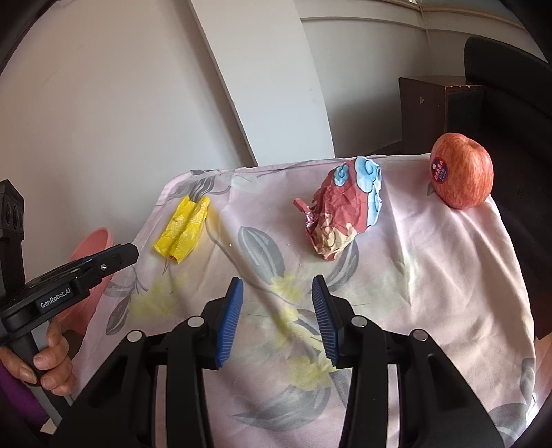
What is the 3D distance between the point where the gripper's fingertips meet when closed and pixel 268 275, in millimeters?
62

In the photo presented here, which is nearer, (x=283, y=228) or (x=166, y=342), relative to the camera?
(x=166, y=342)

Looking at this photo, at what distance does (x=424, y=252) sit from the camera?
0.157 metres

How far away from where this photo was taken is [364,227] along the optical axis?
0.183m

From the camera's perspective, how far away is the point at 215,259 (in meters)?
0.227

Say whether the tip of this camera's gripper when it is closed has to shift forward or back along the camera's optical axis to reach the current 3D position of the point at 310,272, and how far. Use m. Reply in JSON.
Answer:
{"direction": "forward", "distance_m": 0.054}

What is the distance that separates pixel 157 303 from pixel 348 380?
8.12 inches

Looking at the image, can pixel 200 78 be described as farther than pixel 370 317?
Yes

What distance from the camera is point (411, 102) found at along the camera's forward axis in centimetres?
48.2

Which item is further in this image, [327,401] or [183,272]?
[183,272]

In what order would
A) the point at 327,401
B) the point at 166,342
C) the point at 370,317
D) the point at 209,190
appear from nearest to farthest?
the point at 166,342, the point at 327,401, the point at 370,317, the point at 209,190

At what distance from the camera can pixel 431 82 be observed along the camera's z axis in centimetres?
38.2

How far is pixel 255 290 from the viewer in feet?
0.603

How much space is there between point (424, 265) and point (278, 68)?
591 mm

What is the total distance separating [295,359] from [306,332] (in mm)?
23

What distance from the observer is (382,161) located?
0.233 metres

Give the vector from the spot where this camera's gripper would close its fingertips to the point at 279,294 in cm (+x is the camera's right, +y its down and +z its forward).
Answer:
(0.1, 2.1, 4.5)

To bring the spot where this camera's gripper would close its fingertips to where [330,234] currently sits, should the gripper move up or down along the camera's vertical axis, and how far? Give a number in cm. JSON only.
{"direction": "up", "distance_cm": 3.1}

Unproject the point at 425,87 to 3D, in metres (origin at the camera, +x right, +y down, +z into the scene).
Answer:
(0.431, -0.406, 0.399)

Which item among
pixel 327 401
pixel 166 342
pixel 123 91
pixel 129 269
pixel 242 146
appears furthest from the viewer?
pixel 242 146

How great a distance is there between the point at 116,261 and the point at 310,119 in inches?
25.15

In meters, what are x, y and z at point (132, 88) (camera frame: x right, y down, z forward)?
(-0.444, -0.428, 0.430)

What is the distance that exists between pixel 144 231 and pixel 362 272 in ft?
1.081

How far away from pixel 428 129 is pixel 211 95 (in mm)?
688

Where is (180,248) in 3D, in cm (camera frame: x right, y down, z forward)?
(-11.1, 2.4, 22.7)

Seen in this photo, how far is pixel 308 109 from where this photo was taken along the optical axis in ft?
1.897

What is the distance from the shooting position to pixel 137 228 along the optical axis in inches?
28.26
